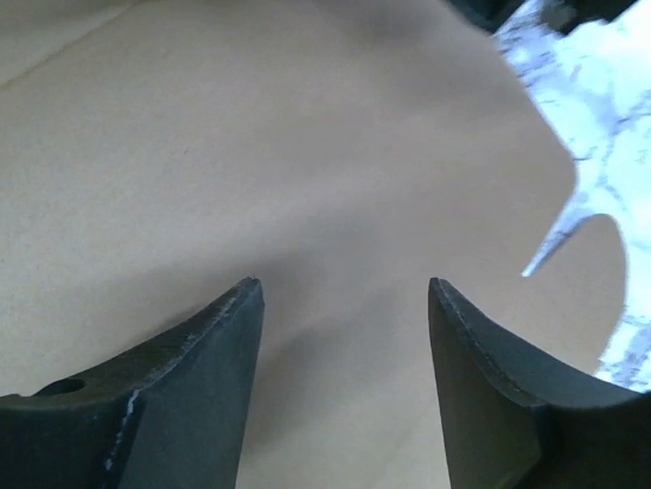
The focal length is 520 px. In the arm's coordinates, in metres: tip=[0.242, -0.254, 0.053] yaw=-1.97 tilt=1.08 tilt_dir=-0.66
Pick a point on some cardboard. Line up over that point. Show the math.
Cardboard: at (142, 141)
Spot straight below the gripper: (297, 292)
Error right in the picture ≈ -0.055 m
Error up in the picture ≈ 0.050 m
Picture right, in the arm's axes = (cos(yaw), sin(yaw)) = (cos(-1.97), sin(-1.97)) = (-0.389, -0.921)
Picture up, in the arm's axes = (-sin(yaw), cos(yaw)) = (0.921, -0.389)
Move = error right * picture right + error up * picture up = -0.055 * (-0.389, -0.921) + 0.050 * (0.921, -0.389) = (0.067, 0.031) m
Target = tip + move = (0.242, -0.254) + (0.067, 0.031) = (0.309, -0.223) m
Length of the move = sqrt(0.067^2 + 0.031^2) = 0.074 m
Lined up to begin with (within 0.02 m)? 0.074 >= 0.02, so no
